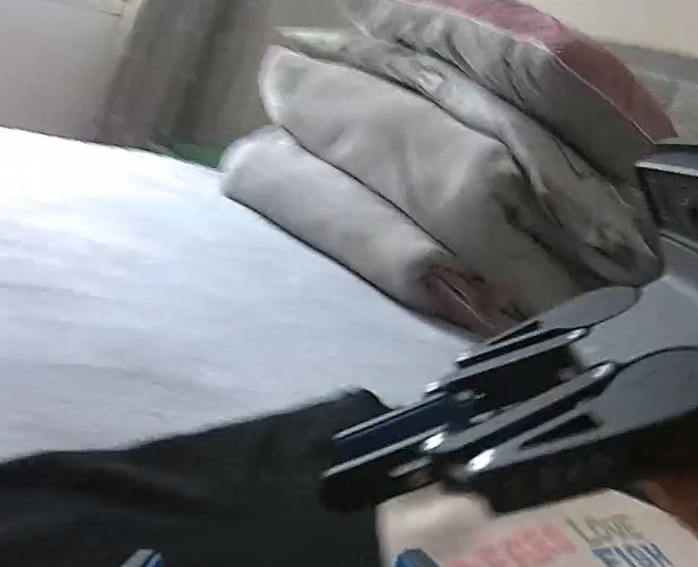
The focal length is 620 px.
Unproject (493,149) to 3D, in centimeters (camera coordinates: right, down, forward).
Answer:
(17.6, -16.8, 73.6)

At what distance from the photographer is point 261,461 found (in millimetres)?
273

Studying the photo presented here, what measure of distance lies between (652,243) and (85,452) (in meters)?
1.07

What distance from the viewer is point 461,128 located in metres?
0.79

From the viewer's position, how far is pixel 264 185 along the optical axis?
3.262 feet

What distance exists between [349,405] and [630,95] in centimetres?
59.3

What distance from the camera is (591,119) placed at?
716mm

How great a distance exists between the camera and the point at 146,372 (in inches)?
12.79

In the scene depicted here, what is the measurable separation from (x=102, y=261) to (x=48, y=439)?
0.30 metres

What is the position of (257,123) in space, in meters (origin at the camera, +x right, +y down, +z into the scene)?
(-0.328, -0.607, 2.263)

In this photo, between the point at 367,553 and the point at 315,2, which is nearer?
the point at 367,553

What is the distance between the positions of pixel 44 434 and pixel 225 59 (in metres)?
2.28

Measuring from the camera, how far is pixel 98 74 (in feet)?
6.84

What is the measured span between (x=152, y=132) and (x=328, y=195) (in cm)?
149.9

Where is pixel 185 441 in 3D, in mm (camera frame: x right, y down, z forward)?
(-72, 69, 262)

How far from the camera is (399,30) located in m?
0.95

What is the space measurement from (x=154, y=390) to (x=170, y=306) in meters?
0.15

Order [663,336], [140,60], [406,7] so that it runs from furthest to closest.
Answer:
[140,60] → [406,7] → [663,336]

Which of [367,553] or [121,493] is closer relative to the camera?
[121,493]

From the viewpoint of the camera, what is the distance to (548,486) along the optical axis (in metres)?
0.16

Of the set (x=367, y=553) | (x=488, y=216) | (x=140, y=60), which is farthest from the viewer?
(x=140, y=60)

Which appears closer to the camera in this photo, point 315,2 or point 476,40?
point 476,40

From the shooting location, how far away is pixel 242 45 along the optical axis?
228.4 centimetres
